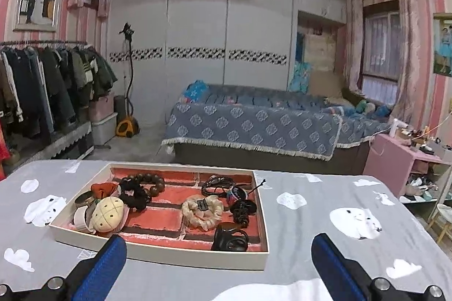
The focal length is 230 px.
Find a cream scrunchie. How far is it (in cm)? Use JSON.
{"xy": [207, 220], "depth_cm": 34.8}
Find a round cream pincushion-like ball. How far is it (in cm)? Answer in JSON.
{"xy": [106, 218], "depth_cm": 30.6}
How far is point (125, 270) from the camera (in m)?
0.27
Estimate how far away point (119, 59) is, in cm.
306.8
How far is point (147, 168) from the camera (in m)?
0.49
